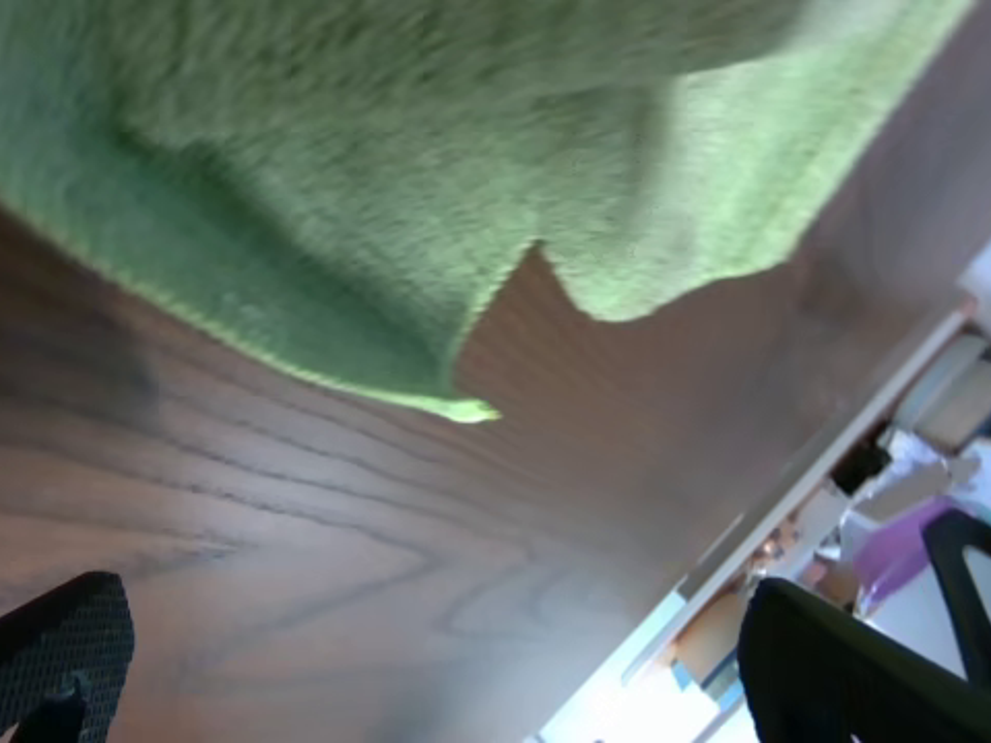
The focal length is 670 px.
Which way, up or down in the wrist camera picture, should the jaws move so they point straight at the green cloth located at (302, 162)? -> Up.
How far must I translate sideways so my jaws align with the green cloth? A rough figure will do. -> Left: 2 centimeters.
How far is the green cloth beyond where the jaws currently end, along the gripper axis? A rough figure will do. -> 4 centimeters.
